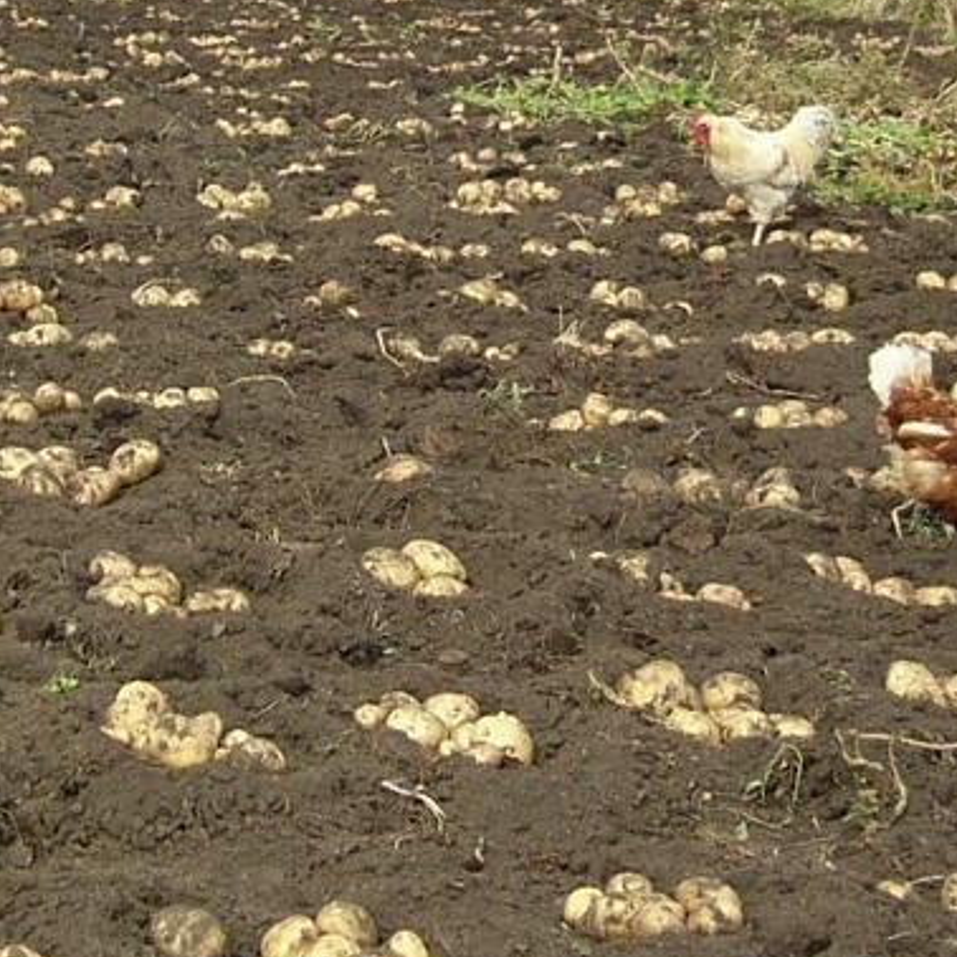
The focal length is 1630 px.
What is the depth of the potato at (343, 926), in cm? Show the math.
Edges: (315, 915), (379, 935)
True size ≈ 12.1 cm
Apparent size = sqrt((379 - 315)^2 + (935 - 915)^2) = 67 px
Distance from the camera = focal length * true size / apparent size = 1630 * 12.1 / 67 = 294.4 cm
